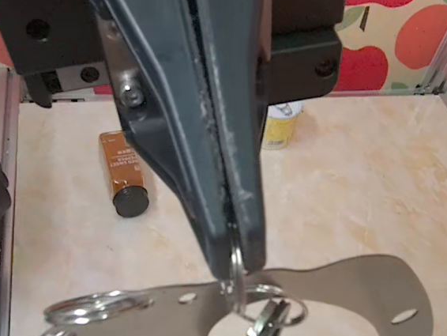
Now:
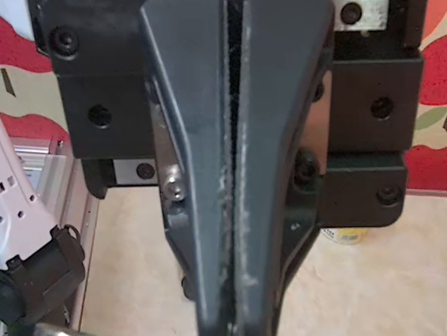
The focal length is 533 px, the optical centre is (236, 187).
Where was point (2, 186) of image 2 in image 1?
out of view
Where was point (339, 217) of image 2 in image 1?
moved
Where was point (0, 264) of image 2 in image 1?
out of view
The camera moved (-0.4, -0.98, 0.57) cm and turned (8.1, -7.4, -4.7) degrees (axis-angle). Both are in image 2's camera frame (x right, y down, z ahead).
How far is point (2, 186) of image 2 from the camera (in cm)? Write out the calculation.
In image 1: out of view, so can't triangulate
Depth ≈ 46.5 cm
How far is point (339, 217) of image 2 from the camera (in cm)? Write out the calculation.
In image 1: it moved, so can't triangulate
Depth ≈ 15.8 cm
